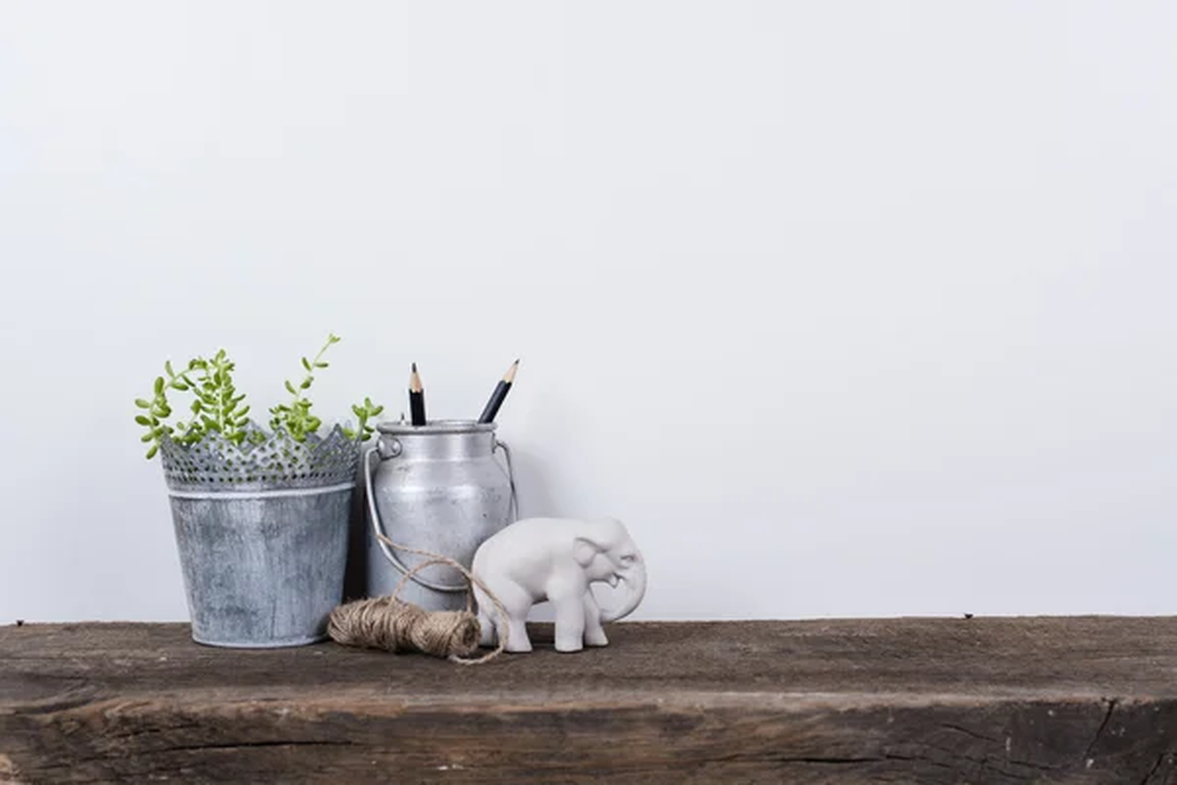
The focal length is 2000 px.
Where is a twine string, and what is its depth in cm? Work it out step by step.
Location: (418, 621)
Endpoints: (332, 615), (509, 625)
Span in the image = sqrt((509 - 332)**2 + (625 - 615)**2) = 177 px
True span ~ 9.8 cm
Depth = focal length * true span / span in the image = 2000 * 9.8 / 177 = 110.7 cm
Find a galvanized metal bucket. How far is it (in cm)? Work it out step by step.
Location: (261, 534)
Endpoints: (257, 646), (265, 434)
Span in the image = sqrt((265 - 257)**2 + (646 - 434)**2) = 212 px
True span ~ 12.0 cm
Depth = focal length * true span / span in the image = 2000 * 12.0 / 212 = 113.2 cm
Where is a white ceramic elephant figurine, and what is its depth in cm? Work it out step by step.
Location: (558, 577)
Endpoints: (475, 593), (644, 562)
Span in the image = sqrt((644 - 475)**2 + (593 - 562)**2) = 172 px
True span ~ 9.5 cm
Depth = focal length * true span / span in the image = 2000 * 9.5 / 172 = 110.5 cm
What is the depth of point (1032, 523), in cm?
123.6
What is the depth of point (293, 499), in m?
1.131
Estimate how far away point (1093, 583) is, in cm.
123.7
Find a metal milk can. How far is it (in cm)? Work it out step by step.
Location: (434, 505)
Endpoints: (407, 601), (458, 422)
Span in the image = sqrt((458 - 407)**2 + (601 - 422)**2) = 186 px
True span ~ 10.7 cm
Depth = focal length * true span / span in the image = 2000 * 10.7 / 186 = 115.1 cm
